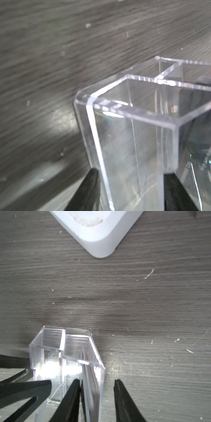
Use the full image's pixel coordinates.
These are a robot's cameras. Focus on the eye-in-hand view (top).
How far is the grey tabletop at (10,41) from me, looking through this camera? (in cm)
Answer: Around 6.1 centimetres.
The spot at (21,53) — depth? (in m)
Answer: Maybe 0.064 metres.
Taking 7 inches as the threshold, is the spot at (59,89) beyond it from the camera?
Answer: No
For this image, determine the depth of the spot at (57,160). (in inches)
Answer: Roughly 3.5 inches from the viewpoint.
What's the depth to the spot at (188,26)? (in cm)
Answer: Its depth is about 11.3 centimetres.
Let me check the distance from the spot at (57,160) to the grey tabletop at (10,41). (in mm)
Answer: approx 55 millimetres
